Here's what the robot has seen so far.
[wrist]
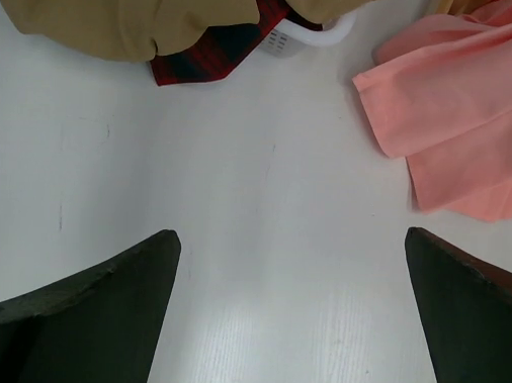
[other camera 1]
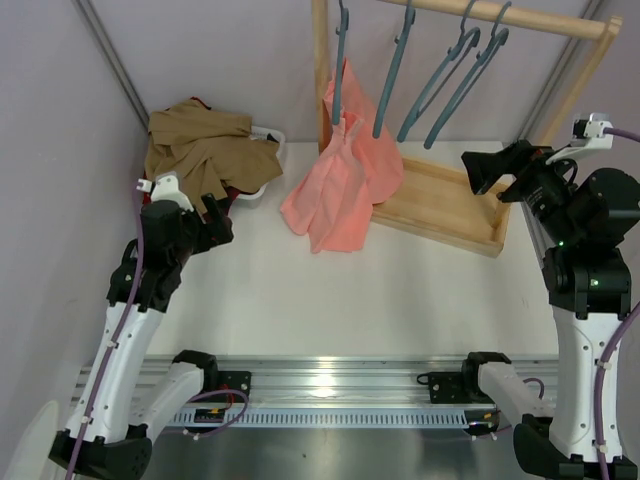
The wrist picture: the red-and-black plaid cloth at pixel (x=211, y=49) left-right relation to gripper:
left
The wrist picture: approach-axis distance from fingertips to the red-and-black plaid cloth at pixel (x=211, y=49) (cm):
22.3
